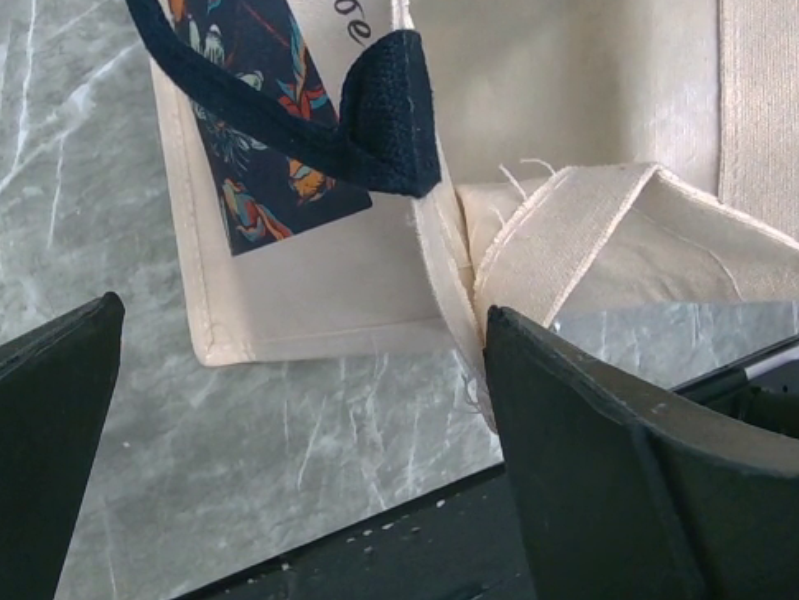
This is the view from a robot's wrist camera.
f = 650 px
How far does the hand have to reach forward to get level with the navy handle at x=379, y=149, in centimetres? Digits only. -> 2.5
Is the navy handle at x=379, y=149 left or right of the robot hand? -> right
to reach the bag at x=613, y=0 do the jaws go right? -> Yes.
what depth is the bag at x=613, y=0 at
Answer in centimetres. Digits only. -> 25.3
